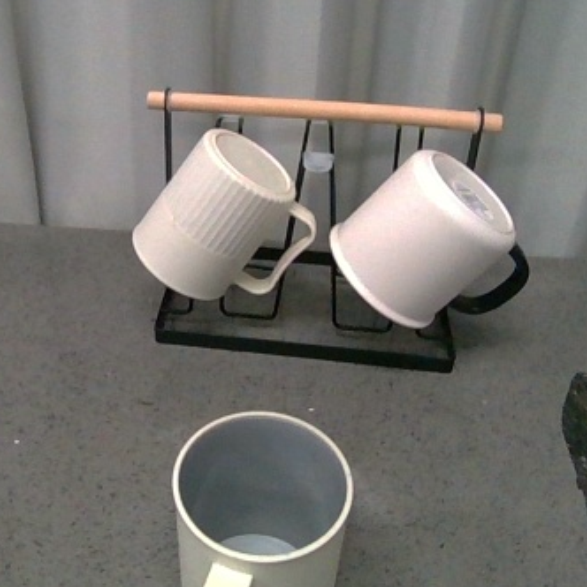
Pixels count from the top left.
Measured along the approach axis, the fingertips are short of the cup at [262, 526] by 185 millimeters.
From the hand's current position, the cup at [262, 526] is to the right.
